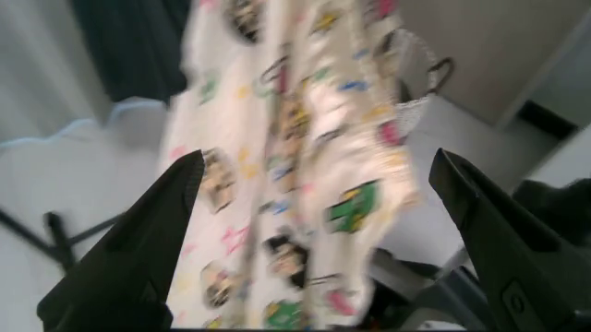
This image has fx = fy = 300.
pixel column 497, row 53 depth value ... 1329 mm
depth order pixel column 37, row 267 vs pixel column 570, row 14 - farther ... Pixel column 570, row 14
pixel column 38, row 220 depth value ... 935 mm
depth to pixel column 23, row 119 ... 1066 mm
